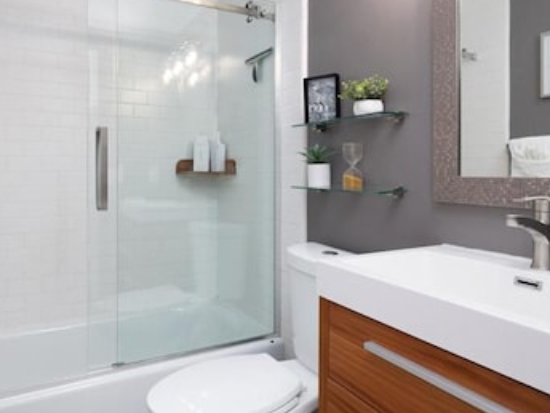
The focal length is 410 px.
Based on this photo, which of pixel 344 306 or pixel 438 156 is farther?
pixel 438 156

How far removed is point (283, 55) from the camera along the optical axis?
6.91 ft

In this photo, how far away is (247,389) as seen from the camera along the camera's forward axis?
1.37 meters

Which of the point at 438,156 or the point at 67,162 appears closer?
the point at 438,156

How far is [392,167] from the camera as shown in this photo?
1.58 meters

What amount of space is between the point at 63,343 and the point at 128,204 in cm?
101

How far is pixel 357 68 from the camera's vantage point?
1.68 metres

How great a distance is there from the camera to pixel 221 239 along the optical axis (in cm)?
229

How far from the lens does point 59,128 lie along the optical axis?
2309 mm

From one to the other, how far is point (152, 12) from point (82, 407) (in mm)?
1781

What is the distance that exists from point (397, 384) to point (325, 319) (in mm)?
257

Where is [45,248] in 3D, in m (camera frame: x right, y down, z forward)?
(-1.35, 0.24, 2.33)

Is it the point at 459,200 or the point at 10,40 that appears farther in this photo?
the point at 10,40

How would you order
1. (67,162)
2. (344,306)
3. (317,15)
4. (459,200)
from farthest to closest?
(67,162) → (317,15) → (459,200) → (344,306)

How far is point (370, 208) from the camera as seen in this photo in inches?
66.5

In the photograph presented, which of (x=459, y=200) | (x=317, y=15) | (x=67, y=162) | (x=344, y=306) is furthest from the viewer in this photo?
(x=67, y=162)

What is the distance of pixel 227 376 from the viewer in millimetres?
1438

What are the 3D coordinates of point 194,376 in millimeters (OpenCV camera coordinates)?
(-281, 568, 1428)

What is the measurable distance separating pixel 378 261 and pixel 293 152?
0.99m

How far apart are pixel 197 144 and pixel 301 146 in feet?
1.85

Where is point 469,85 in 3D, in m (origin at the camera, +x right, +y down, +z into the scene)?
(0.60, -0.39, 1.29)

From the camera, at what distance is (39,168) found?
2.27 metres

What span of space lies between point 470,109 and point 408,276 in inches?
22.2
